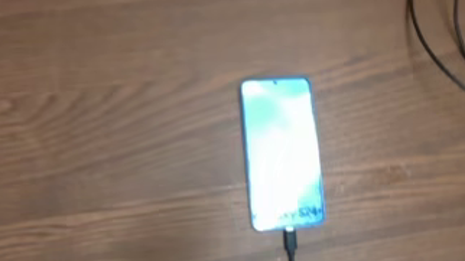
width of the phone? 7.5 centimeters
Guess the length of the phone. 15.4 centimeters
Depth reading at the phone? 49.4 centimeters
